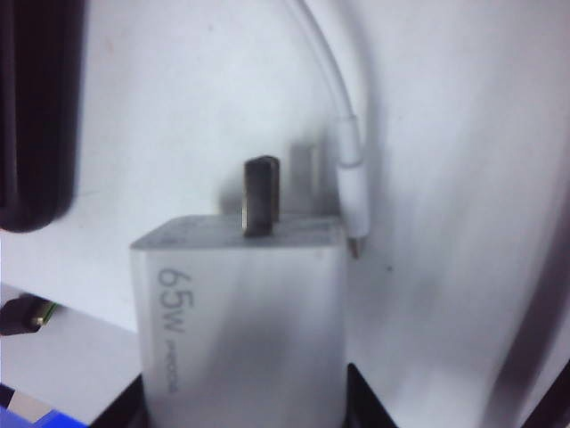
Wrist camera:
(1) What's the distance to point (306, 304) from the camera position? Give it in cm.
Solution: Estimated at 7.0 centimetres.
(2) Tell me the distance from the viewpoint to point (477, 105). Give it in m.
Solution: About 0.089 metres.
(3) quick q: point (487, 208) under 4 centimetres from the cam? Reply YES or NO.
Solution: NO
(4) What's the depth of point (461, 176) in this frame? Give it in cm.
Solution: 9.4 centimetres, roughly.
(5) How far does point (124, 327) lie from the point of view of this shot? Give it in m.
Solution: I'd estimate 0.145 metres.
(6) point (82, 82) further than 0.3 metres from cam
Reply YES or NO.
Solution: NO
